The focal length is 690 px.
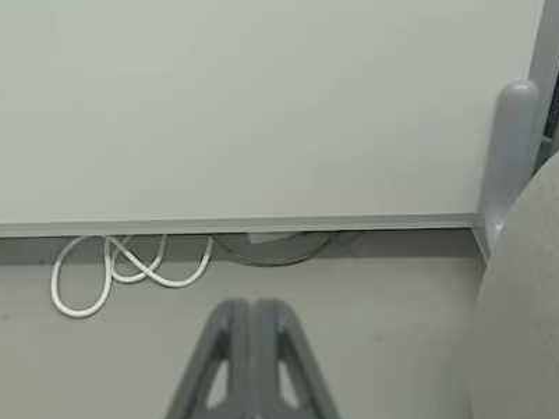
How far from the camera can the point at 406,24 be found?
65.7 cm

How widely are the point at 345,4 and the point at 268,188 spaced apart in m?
0.214

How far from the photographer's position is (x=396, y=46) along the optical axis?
66.9cm

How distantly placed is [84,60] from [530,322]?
48.8 cm

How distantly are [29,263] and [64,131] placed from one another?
22.3 cm

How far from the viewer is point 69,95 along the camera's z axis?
69.8 cm

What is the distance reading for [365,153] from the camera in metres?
0.739

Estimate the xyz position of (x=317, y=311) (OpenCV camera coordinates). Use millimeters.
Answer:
(42, 117, 776)

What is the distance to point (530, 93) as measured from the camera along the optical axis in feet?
2.274

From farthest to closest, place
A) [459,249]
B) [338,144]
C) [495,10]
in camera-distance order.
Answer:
[459,249], [338,144], [495,10]

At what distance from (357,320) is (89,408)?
0.305m

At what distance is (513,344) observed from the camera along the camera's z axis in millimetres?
417

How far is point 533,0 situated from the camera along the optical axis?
64.5cm

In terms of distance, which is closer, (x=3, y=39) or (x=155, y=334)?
(x=3, y=39)

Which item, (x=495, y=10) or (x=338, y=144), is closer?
(x=495, y=10)

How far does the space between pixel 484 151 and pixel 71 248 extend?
1.704 ft

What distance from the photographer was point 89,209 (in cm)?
78.2

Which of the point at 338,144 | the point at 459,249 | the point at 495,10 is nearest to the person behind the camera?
the point at 495,10

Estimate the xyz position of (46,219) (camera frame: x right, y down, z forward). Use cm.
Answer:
(-27.4, 1.2, 78.9)

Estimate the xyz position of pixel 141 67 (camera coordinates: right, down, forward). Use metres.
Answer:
(-0.137, -0.138, 0.683)

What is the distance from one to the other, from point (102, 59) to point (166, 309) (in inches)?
11.26

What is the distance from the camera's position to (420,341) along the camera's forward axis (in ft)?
2.407

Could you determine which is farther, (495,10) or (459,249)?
(459,249)
